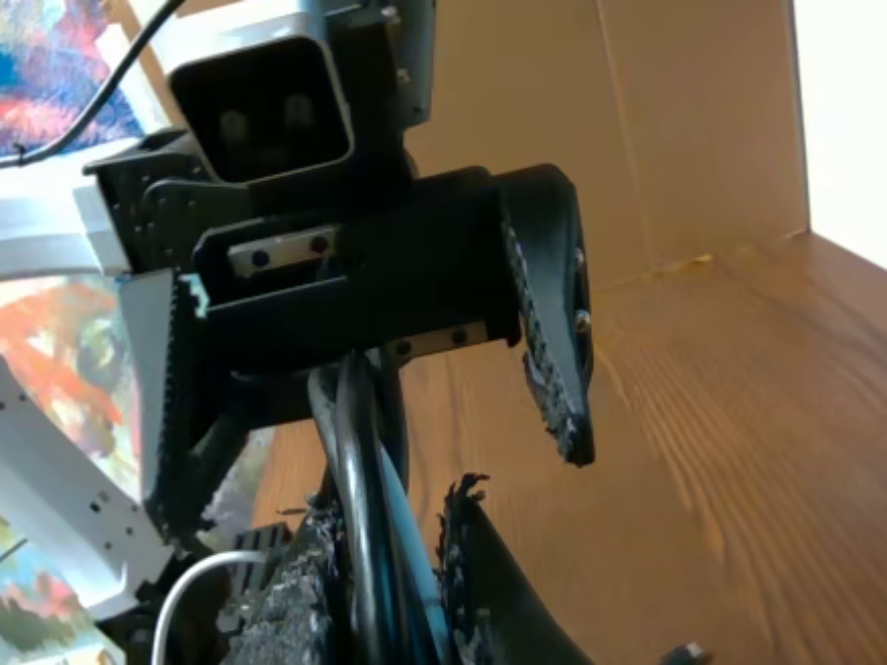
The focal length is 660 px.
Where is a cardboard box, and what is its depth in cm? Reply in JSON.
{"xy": [616, 59], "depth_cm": 83.4}
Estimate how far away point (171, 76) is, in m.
0.159
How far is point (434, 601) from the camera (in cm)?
7.1
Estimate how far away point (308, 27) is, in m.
0.157
